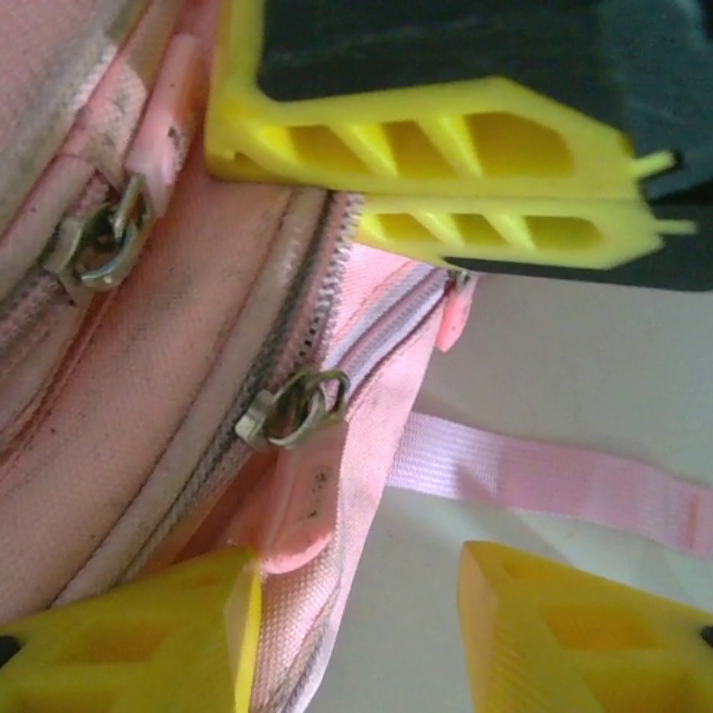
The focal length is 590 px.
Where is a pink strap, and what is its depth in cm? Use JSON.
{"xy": [446, 459], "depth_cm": 20.4}
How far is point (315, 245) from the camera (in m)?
0.076
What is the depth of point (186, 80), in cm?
7.7
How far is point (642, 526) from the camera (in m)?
0.211
